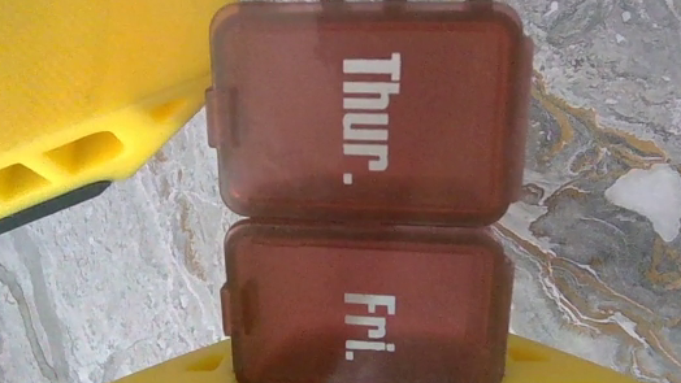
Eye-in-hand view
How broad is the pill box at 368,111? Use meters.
0.027
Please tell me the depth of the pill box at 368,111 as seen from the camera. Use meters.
0.063
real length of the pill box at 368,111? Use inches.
1.6
